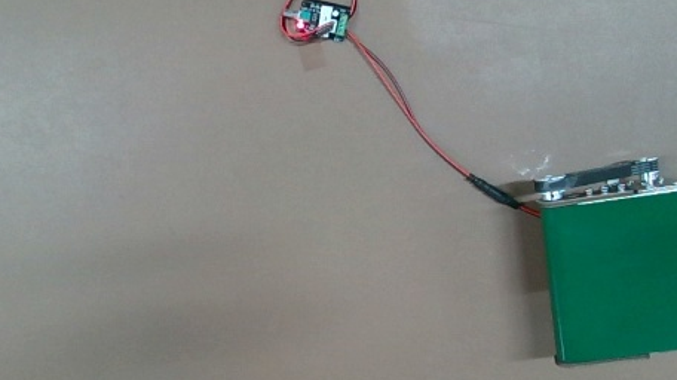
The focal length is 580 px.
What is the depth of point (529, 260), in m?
0.59
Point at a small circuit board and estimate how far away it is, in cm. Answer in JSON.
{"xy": [316, 14], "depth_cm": 56.9}
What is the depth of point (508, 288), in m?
0.60
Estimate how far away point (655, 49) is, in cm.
55.8
